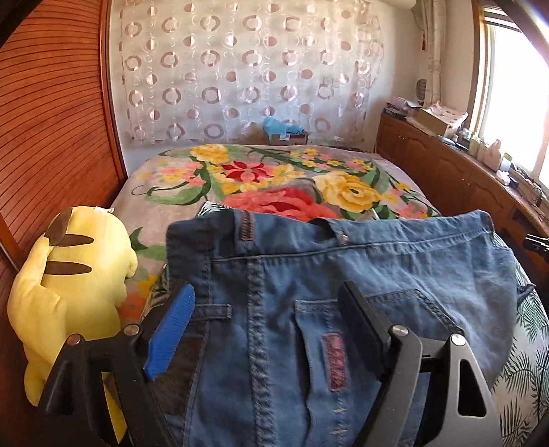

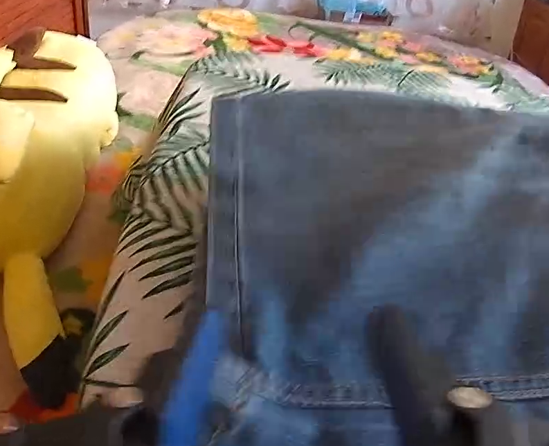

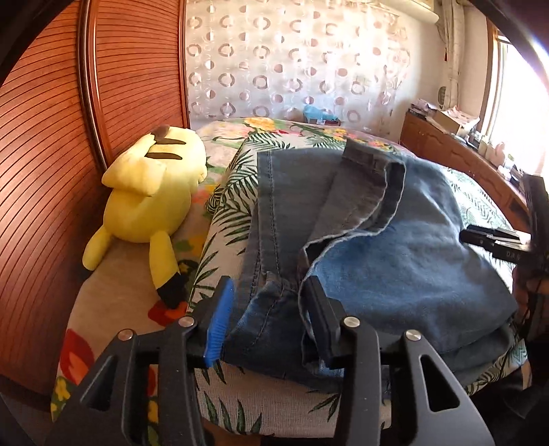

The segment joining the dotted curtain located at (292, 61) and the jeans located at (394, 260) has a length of 202.4 cm.
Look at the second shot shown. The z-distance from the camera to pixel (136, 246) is 21.5 cm.
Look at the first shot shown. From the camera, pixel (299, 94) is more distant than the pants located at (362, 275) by 143.4 cm.
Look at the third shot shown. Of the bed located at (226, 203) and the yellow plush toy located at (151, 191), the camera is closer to the bed.
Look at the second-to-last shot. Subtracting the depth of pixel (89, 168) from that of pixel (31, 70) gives -9.4 cm.
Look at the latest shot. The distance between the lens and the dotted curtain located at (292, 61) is 146.2 cm.
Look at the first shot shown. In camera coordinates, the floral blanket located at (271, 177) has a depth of 94.2 cm.
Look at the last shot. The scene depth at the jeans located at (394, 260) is 15.1 cm.
